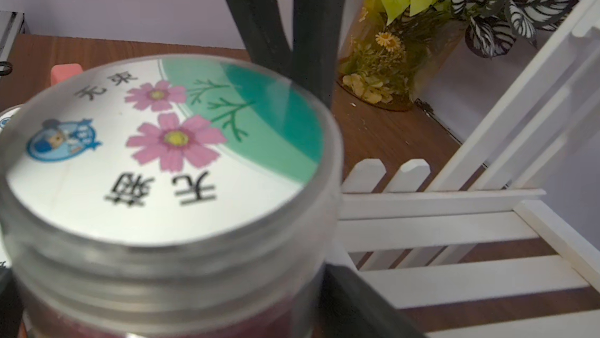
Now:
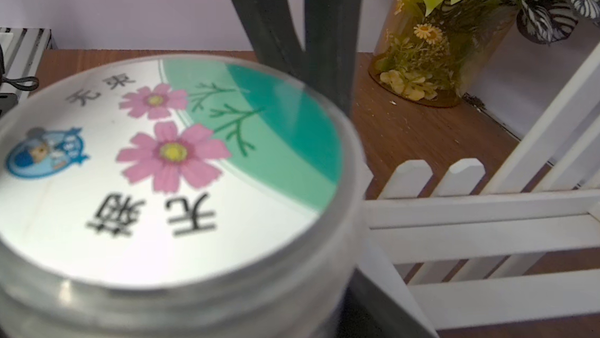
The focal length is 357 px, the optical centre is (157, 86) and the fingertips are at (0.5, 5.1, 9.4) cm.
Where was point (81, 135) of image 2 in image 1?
[92, 125]
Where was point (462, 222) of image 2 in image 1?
[408, 216]
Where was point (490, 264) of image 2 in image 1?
[430, 253]
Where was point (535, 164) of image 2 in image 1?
[472, 165]
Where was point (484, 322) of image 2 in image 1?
[420, 304]
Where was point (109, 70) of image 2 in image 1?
[112, 68]
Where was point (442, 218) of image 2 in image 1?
[391, 211]
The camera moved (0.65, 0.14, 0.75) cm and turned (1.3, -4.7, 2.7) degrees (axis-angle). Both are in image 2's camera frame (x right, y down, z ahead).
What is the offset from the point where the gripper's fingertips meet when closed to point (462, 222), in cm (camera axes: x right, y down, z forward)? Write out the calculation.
In image 1: (408, 216)
Lens distortion: small
Without the rotation = (408, 216) rotated by (-1.3, 4.7, -2.7) degrees = (464, 221)
Parallax in x = 464 - 462 = 2 px, too small to triangulate
Estimated depth ≈ 21.4 cm
Right of the camera ≈ 18.3 cm
Down from the camera ≈ 7.6 cm
Offset = (right, down, depth) - fingertips = (18.3, 7.6, 21.4) - (0.5, 5.1, 9.4) = (17.8, 2.5, 12.0) cm
Would closing now pinch that exact spot? no
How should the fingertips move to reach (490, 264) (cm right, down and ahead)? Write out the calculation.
In image 1: (430, 253)
Lens distortion: small
Without the rotation = (430, 253) rotated by (-1.3, 4.7, -2.7) degrees = (492, 261)
Parallax in y = 261 - 264 = -3 px, too small to triangulate
Estimated depth ≈ 20.2 cm
Right of the camera ≈ 18.9 cm
Down from the camera ≈ 9.5 cm
Offset = (right, down, depth) - fingertips = (18.9, 9.5, 20.2) - (0.5, 5.1, 9.4) = (18.4, 4.4, 10.8) cm
Would closing now pinch that exact spot? no
